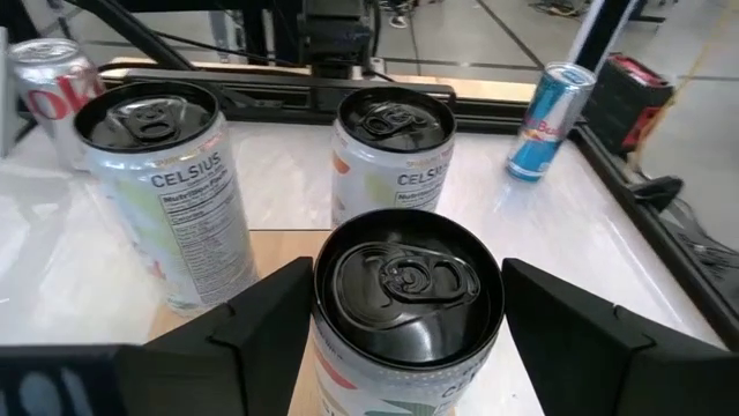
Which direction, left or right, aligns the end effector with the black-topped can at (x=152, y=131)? Left
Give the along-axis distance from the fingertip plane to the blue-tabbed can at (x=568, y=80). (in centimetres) 32.6 centimetres
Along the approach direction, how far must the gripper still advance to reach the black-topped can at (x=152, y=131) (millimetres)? 55 millimetres
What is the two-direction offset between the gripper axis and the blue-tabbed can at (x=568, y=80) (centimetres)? Right 19.4 centimetres, up 4.6 centimetres
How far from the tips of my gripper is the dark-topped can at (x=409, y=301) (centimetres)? 1.4 centimetres
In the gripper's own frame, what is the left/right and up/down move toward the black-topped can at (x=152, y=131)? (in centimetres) Left 10.1 centimetres, up 3.3 centimetres
